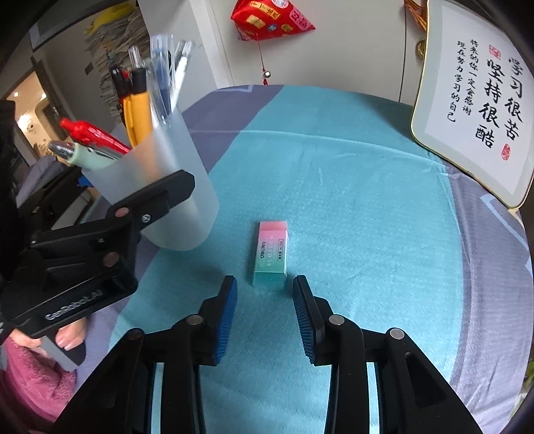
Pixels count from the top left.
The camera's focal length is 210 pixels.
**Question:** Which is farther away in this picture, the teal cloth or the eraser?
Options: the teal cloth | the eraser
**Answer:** the teal cloth

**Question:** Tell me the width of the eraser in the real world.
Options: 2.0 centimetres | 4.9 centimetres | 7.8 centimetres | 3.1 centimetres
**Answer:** 2.0 centimetres

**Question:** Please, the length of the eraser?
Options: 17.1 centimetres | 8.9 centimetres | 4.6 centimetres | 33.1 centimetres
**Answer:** 4.6 centimetres

